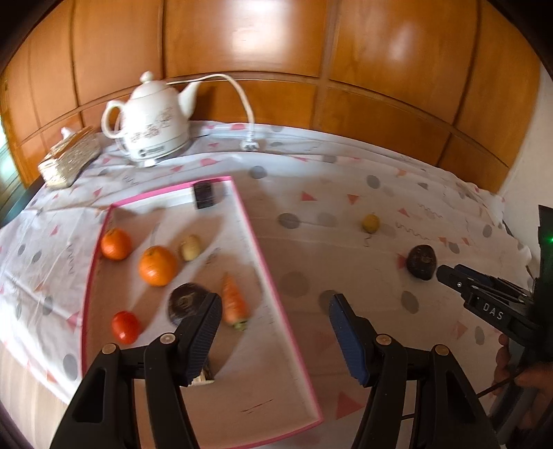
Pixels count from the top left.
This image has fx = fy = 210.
What is the depth value of point 195,120? No need to be exact.
44 centimeters
i need the depth for point 138,199
No need to be exact.
25 centimeters
I need to know which is nearer the camera, point 270,393 or point 332,127.
point 270,393
Point 245,258 — depth? No need to be exact.
23 centimeters
Between point 138,199 and point 353,144, what's the distance? No need to be exact.
46 centimeters
What's the depth of point 353,144 in this frame? No need to be exact.
44 centimeters
camera to point 386,137 distance pls
No need to be exact.
44 centimeters
